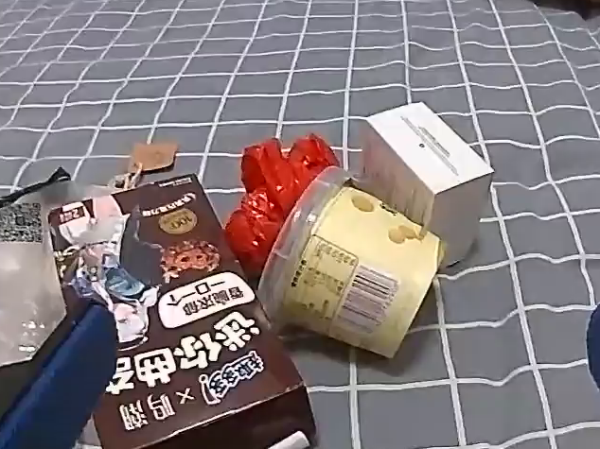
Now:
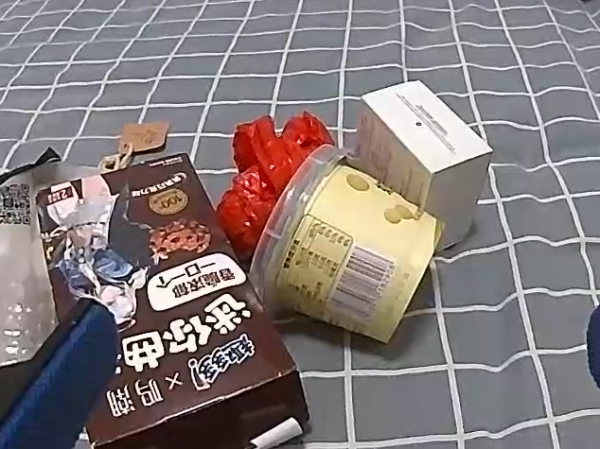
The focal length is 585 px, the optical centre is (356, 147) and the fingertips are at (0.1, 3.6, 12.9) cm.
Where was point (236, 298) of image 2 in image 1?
[245, 315]
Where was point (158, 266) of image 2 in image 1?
[169, 284]
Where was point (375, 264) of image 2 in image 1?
[379, 283]
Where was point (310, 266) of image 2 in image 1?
[317, 284]
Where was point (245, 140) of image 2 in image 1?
[253, 162]
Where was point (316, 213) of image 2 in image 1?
[323, 233]
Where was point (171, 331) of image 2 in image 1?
[182, 347]
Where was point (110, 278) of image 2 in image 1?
[122, 296]
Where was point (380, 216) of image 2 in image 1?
[384, 237]
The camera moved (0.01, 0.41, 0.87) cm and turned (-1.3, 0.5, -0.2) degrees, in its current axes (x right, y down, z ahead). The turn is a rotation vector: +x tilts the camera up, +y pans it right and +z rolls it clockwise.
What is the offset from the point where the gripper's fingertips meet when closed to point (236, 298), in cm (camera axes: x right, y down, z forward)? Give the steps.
Match in image 1: (245, 315)
Lens distortion: small
Corrected for the turn = (245, 315) rotated by (1.3, -0.5, 0.2) degrees = (240, 301)
Parallax in x = 240 − 236 = 4 px, too small to triangulate
Depth ≈ 24.3 cm
Right of the camera ≈ -5.2 cm
Down from the camera ≈ 6.5 cm
From the fingertips = (right, down, depth) − fingertips = (-5.2, 6.5, 24.3) − (0.1, 3.6, 12.9) = (-5.3, 2.9, 11.4) cm
Would closing now pinch that exact spot? no
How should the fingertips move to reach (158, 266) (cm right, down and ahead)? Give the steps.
Match in image 1: (169, 284)
Lens distortion: too large to triangulate
Depth ≈ 25.2 cm
Right of the camera ≈ -9.0 cm
Down from the camera ≈ 5.4 cm
From the fingertips = (right, down, depth) − fingertips = (-9.0, 5.4, 25.2) − (0.1, 3.6, 12.9) = (-9.1, 1.8, 12.3) cm
Would closing now pinch that exact spot? no
